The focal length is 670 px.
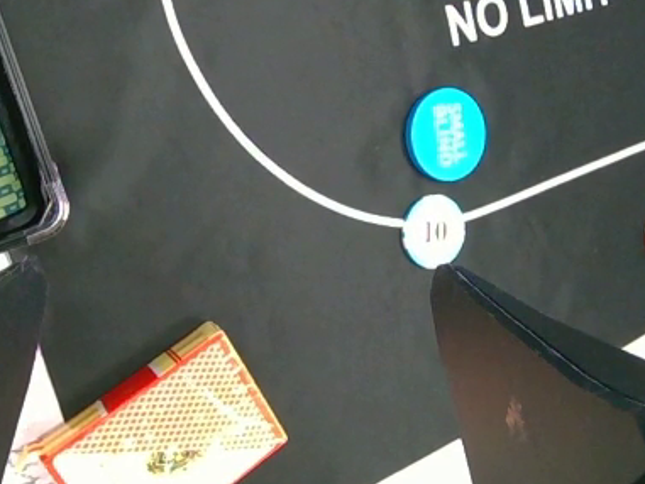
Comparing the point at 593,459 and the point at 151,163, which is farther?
the point at 151,163

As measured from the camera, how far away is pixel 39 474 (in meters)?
0.28

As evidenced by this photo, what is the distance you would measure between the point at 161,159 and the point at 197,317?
2.98 inches

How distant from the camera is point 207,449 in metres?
0.30

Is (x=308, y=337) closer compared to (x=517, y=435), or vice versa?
(x=517, y=435)

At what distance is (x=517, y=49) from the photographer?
38.5 cm

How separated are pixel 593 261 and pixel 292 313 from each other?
21.1cm

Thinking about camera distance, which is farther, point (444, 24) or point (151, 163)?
point (444, 24)

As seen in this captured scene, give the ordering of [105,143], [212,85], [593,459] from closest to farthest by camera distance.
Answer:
[593,459]
[105,143]
[212,85]

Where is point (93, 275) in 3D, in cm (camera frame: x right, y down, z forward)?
(-10.1, 1.4, 28.6)

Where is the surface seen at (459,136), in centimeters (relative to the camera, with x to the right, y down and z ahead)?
(7.4, -5.8, 36.5)

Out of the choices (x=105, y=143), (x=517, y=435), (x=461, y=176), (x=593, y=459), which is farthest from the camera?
(x=461, y=176)

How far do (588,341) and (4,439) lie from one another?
0.11 metres

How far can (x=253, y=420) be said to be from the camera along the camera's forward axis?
307 mm

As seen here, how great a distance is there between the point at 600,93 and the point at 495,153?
0.299 ft

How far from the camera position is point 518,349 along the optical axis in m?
0.10

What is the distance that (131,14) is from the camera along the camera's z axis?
0.917 ft

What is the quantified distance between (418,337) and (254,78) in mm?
167

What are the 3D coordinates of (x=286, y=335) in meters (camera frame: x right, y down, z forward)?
(-0.018, 0.046, 0.335)

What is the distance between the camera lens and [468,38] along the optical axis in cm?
36.8

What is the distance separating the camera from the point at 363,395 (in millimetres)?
361

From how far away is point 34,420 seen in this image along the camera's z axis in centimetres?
28.1

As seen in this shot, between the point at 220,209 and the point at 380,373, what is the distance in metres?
0.13
